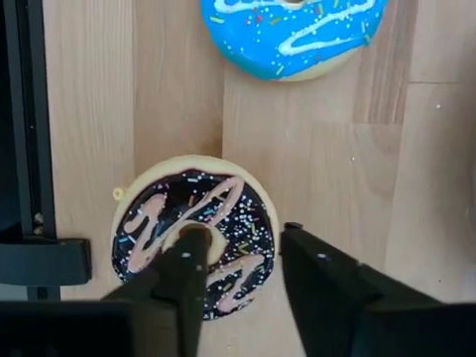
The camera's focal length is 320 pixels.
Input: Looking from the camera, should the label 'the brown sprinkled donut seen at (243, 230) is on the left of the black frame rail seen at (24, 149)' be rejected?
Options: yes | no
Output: yes
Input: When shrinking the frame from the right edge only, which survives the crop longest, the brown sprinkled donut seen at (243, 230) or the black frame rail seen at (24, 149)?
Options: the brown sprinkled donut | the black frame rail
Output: the black frame rail
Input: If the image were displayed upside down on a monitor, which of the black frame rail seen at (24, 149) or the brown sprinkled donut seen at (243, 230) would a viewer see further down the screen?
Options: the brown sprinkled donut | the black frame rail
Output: the black frame rail
